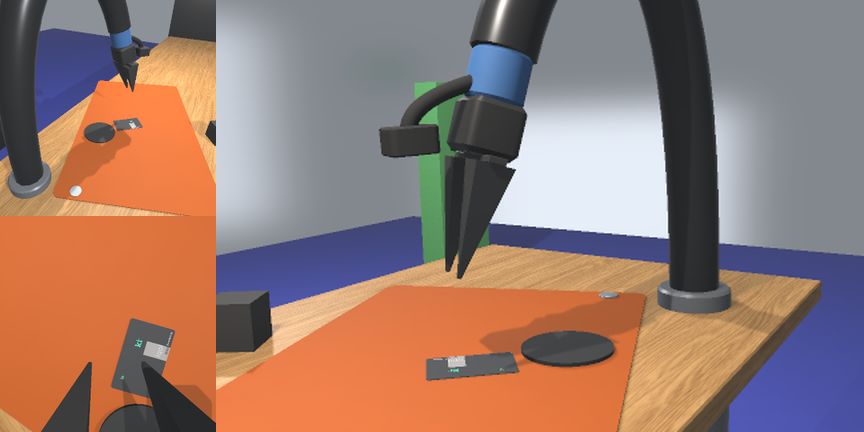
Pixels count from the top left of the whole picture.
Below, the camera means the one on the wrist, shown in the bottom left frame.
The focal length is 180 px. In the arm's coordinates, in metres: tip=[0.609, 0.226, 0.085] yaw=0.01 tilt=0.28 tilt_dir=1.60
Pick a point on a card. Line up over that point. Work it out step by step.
Card: pixel (138, 350)
Going straight down, the gripper lands at: (108, 336)
Gap right in the image ≈ 0.035 m
Gap up in the image ≈ -0.016 m
Image right, in the arm's axes = (cos(yaw), sin(yaw)) = (cos(0.01), sin(0.01)) = (1.000, 0.010)
Image up, in the arm's axes = (-sin(yaw), cos(yaw)) = (-0.010, 1.000)
Move = gap right × image right + gap up × image up = 0.035 × (1.000, 0.010) + (-0.016) × (-0.010, 1.000) = (0.035, -0.016) m
New position = tip + move = (0.609, 0.226) + (0.035, -0.016) = (0.644, 0.210) m
Distance to move = √(0.035² + (-0.016)²) = 0.038 m
Lined up to begin with (within 0.02 m)? 0.038 ≥ 0.02, so no
